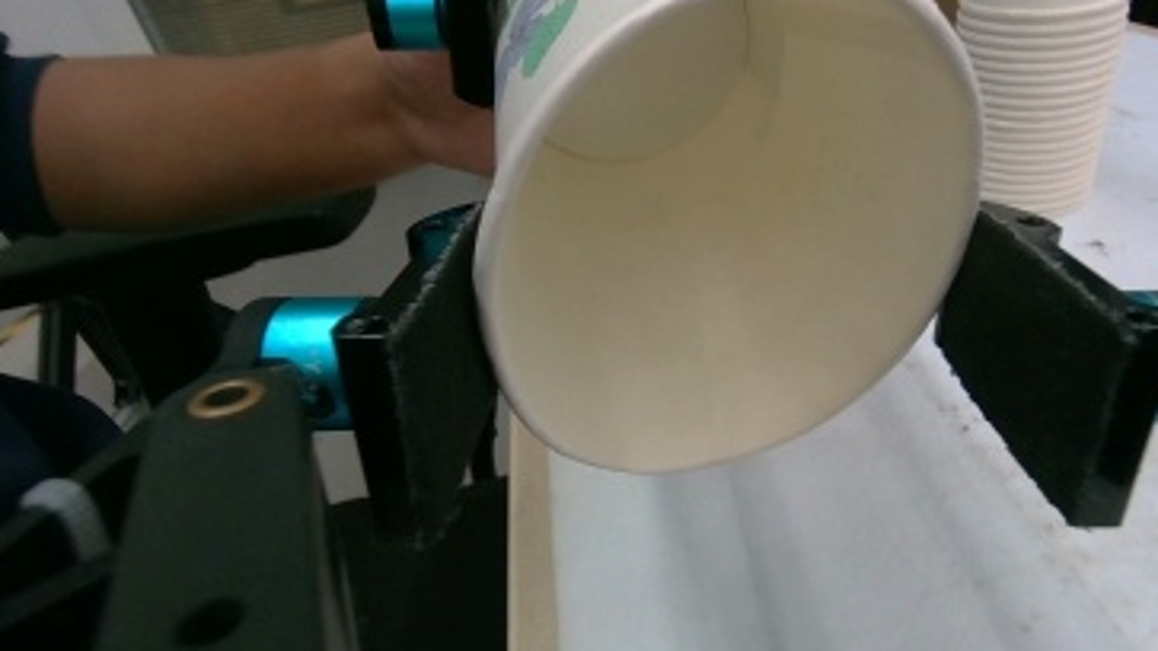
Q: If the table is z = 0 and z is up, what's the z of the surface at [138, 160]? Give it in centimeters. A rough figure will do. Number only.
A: 9
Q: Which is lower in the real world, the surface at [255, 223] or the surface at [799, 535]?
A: surface at [799, 535]
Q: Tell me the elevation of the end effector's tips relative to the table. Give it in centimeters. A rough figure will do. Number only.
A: 11
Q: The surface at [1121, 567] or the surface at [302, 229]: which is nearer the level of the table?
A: surface at [1121, 567]
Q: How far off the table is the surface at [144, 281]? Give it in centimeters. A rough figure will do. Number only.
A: 2
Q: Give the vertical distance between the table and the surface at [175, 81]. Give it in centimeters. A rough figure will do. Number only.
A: 12
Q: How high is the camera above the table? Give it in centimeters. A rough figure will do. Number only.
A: 18
